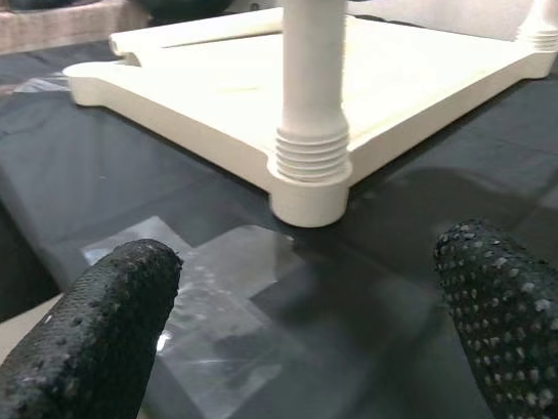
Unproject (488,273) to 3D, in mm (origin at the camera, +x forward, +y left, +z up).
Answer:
(79, -40, -12)

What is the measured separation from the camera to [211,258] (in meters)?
0.248

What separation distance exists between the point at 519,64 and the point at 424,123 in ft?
0.765

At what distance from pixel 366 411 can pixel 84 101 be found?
44.4 centimetres

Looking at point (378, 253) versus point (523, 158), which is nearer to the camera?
point (378, 253)

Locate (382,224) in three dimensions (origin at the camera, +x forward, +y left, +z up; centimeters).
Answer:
(27.3, -6.8, -1.0)

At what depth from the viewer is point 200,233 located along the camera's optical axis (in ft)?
0.882

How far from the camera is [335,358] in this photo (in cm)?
18.8

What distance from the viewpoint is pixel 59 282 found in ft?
0.781

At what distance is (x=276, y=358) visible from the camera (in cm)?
18.8

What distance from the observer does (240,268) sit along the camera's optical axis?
240 mm

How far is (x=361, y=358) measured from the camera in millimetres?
187

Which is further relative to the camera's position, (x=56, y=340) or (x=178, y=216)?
(x=178, y=216)

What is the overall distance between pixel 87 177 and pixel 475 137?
0.344 m

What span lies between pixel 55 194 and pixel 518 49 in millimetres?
547

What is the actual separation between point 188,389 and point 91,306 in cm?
12.6

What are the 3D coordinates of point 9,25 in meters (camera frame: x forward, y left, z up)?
(0.966, 0.631, 0.432)

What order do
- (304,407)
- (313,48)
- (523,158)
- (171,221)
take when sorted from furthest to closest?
(523,158)
(171,221)
(313,48)
(304,407)

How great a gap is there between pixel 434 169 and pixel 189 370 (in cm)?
24.8

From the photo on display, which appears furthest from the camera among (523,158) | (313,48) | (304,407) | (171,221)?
(523,158)

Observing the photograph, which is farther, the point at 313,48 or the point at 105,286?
the point at 313,48

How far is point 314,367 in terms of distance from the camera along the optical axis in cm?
18.3

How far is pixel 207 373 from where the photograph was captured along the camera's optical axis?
7.19 inches
